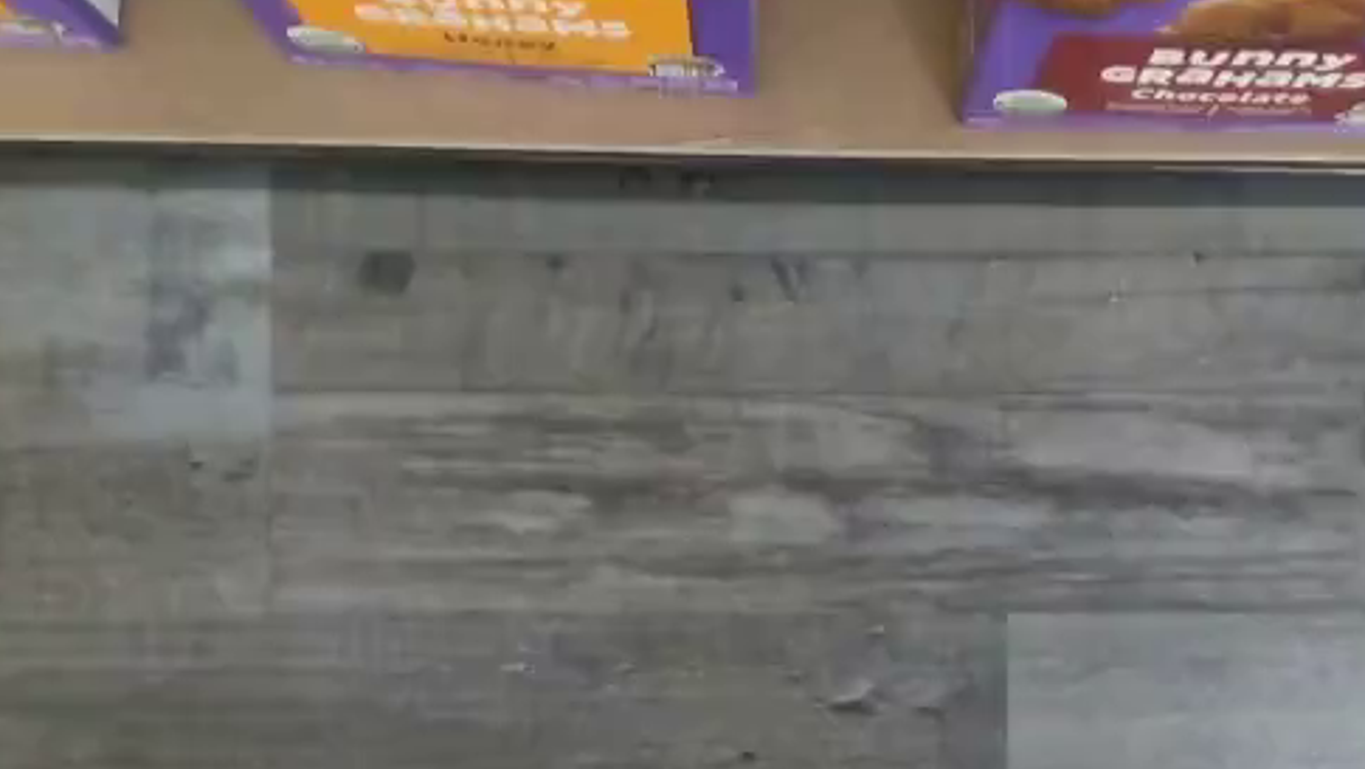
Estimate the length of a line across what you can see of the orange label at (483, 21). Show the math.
True span: about 10.4 cm
Edges: (296, 8), (690, 36)
Span in pixels = sqrt((690 - 296)^2 + (36 - 8)^2) = 395 px
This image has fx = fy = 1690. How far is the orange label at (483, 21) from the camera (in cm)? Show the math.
Depth = focal length * true span / span in pixels = 1690 * 10.4 / 395 = 44.5 cm
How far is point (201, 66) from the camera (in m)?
0.504
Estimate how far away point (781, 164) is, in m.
0.521
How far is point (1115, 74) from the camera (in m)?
0.457
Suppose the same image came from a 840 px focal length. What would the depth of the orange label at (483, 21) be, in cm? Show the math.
Depth = focal length * true span / span in pixels = 840 * 10.4 / 395 = 22.1 cm
